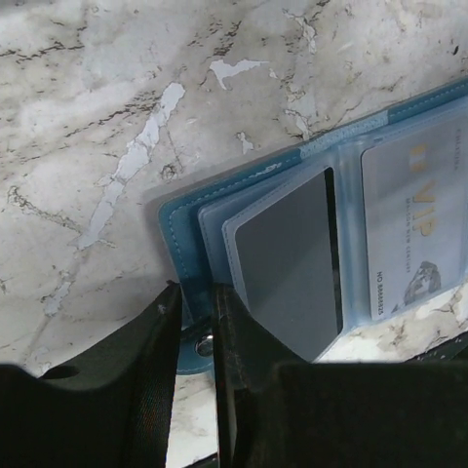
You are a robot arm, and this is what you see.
After turning the printed photo 360 degrees, which side of the grey card at (281,238) is the thin pale credit card at (418,166) on, left or right? -> Right.
After a horizontal flip of the picture, which one should I tell a viewer is the leftmost, the thin pale credit card at (418,166) or the grey card at (281,238)? -> The thin pale credit card.
